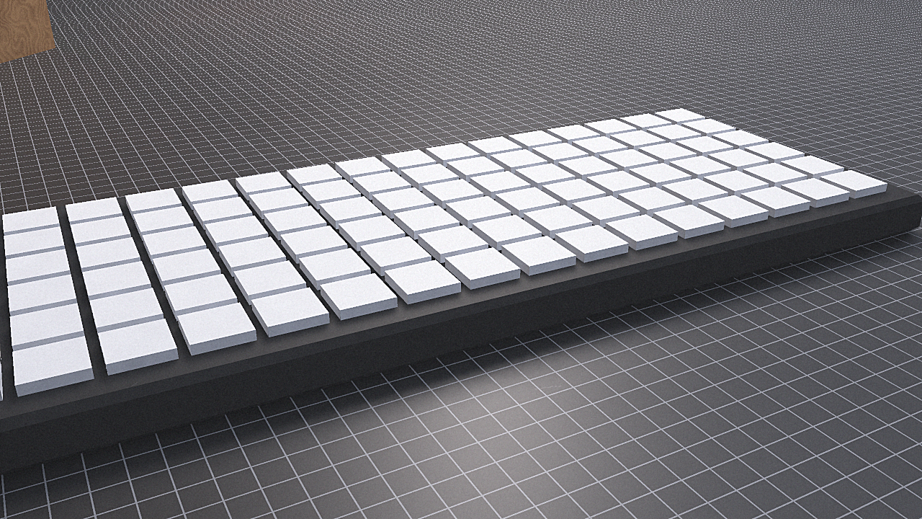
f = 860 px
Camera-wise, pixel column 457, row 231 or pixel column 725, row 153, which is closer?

pixel column 457, row 231

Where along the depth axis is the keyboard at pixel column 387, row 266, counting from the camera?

around 0.245 meters

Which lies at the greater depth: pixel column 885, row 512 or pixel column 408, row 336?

pixel column 408, row 336

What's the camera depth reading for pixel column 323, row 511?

around 0.178 meters

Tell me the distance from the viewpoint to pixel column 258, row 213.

around 0.288 meters

